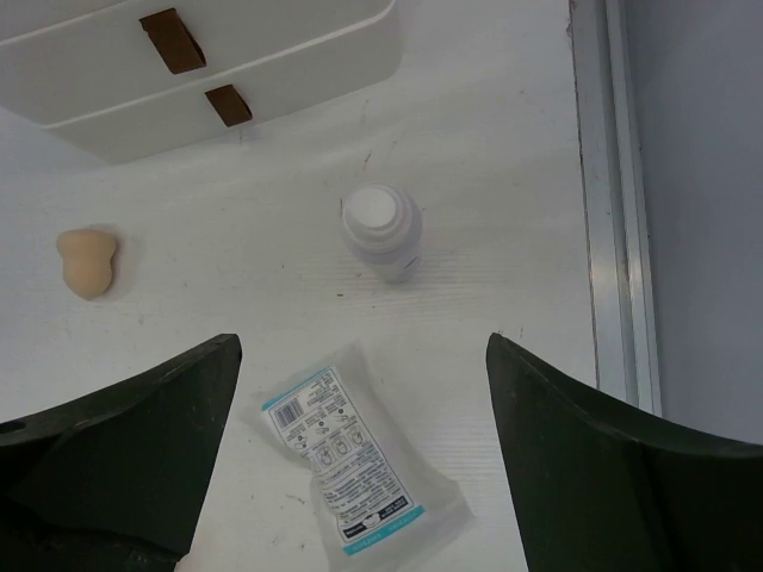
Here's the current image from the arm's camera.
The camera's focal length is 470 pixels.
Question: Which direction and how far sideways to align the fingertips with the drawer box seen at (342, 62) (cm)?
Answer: Left 2.3 centimeters.

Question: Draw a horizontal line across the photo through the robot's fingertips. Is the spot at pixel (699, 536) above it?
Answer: No.

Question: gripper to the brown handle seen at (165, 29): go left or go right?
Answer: Left.

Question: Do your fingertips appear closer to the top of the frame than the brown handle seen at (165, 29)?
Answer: No.

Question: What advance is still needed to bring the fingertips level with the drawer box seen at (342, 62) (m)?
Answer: 0.254 meters.

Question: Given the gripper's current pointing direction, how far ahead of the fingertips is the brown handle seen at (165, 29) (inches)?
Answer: 7.4 inches.

